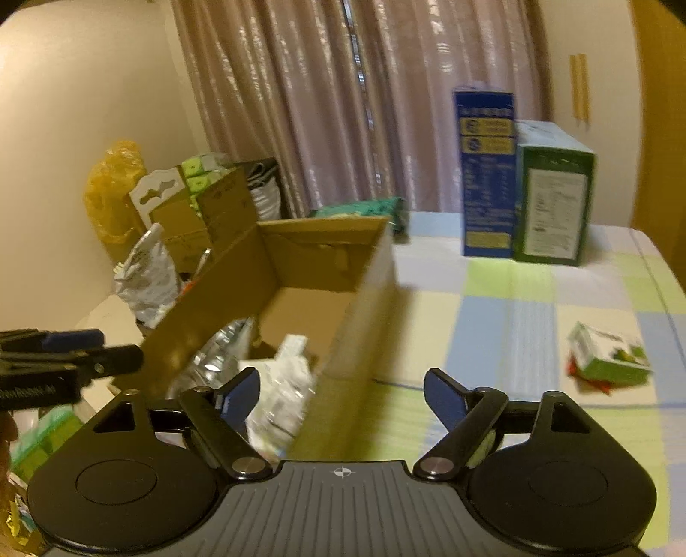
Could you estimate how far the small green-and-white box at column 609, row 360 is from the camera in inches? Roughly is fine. Approx. 9in
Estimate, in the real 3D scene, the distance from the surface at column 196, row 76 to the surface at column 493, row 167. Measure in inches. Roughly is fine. Approx. 70in
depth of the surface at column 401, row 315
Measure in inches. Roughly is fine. Approx. 17in
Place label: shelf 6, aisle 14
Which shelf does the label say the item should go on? Shelf 6
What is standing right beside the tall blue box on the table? A green box with a white label panel stands right next to the blue one.
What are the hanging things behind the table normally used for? They are curtains, normally used to cover a window and block light or give privacy.
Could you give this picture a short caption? Gripper facing a table with boxes
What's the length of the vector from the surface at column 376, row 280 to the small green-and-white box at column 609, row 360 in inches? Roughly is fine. Approx. 11in
